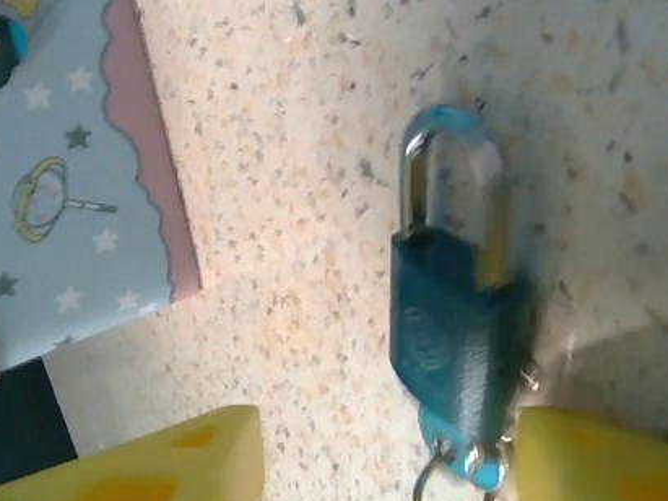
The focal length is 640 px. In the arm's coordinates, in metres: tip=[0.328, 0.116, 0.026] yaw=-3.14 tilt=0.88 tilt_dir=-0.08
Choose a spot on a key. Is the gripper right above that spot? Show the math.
Key: pixel (475, 454)
Spot straight below the gripper: (430, 413)
Error right in the image ≈ 0.008 m
Error up in the image ≈ -0.004 m
Image right, in the arm's axes = (cos(yaw), sin(yaw)) = (cos(-3.14), sin(-3.14)) = (-1.000, -0.002)
Image up, in the arm's axes = (-sin(yaw), cos(yaw)) = (0.002, -1.000)
Move = error right · image right + error up · image up = 0.008 · (-1.000, -0.002) + (-0.004) · (0.002, -1.000) = (-0.008, 0.004) m
New position = tip + move = (0.328, 0.116) + (-0.008, 0.004) = (0.320, 0.120) m
Length of the move = √((-0.008)² + 0.004²) = 0.009 m
Lined up (within 0.02 m)? 0.009 < 0.02, so yes
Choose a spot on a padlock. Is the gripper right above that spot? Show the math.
Padlock: pixel (452, 326)
Spot straight below the gripper: (430, 413)
Error right in the image ≈ 0.004 m
Error up in the image ≈ 0.017 m
Image right, in the arm's axes = (cos(yaw), sin(yaw)) = (cos(-3.14), sin(-3.14)) = (-1.000, -0.002)
Image up, in the arm's axes = (-sin(yaw), cos(yaw)) = (0.002, -1.000)
Move = error right · image right + error up · image up = 0.004 · (-1.000, -0.002) + 0.017 · (0.002, -1.000) = (-0.004, -0.017) m
New position = tip + move = (0.328, 0.116) + (-0.004, -0.017) = (0.324, 0.099) m
Length of the move = √((-0.004)² + (-0.017)²) = 0.017 m
Lined up (within 0.02 m)? 0.017 < 0.02, so yes
